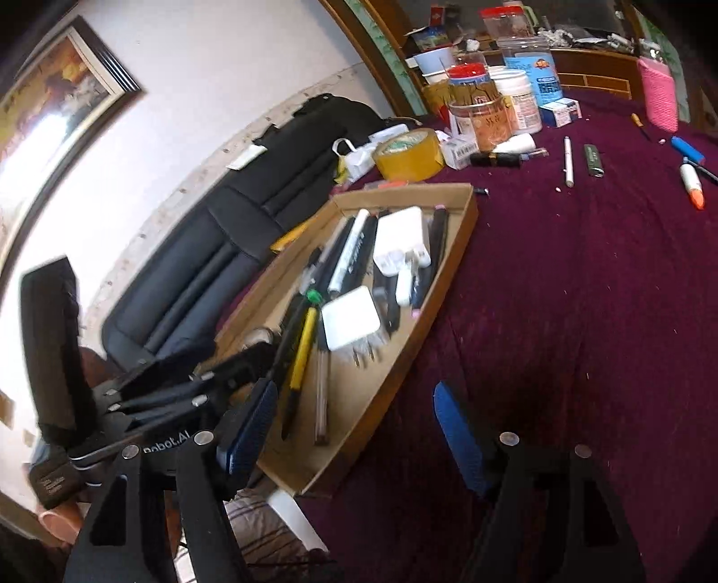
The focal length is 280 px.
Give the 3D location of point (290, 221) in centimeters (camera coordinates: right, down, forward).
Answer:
(-27.8, -37.5, 112.3)

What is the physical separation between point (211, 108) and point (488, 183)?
142.6 cm

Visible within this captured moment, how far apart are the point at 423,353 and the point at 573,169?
297mm

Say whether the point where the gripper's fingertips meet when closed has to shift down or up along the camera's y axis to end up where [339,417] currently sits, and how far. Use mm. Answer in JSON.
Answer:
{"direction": "down", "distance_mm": 44}

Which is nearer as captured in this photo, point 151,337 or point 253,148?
point 151,337

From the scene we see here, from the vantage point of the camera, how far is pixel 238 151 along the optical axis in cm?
114.3

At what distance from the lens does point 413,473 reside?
0.149m

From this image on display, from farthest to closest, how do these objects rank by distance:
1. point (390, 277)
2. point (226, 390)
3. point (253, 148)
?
point (253, 148) > point (390, 277) > point (226, 390)

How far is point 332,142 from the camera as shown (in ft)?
3.852

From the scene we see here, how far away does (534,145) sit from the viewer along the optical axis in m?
0.265

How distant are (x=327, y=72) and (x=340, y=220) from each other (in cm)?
158.0

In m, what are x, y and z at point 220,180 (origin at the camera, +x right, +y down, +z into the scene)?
(-0.619, -0.586, 1.056)

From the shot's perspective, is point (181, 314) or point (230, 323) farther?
point (181, 314)

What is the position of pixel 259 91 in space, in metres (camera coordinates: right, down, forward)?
(-0.515, -1.171, 1.075)

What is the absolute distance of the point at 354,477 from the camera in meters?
0.164

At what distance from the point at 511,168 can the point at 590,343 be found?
255mm

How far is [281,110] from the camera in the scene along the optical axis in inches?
46.61

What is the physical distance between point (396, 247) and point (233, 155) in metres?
1.330

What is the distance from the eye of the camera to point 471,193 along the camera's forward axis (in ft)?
0.746

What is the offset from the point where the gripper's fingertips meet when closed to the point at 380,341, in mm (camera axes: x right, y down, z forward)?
(18, -12, 79)

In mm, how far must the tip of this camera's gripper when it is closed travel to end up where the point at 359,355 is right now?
89

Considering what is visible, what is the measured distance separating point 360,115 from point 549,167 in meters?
1.320

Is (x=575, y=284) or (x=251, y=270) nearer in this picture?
(x=575, y=284)

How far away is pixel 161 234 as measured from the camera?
1046 mm

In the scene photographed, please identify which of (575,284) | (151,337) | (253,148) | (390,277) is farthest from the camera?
(253,148)

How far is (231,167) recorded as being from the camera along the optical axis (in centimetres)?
107.5

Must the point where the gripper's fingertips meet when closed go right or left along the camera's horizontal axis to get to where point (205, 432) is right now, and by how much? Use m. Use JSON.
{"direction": "left", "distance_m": 0.050}
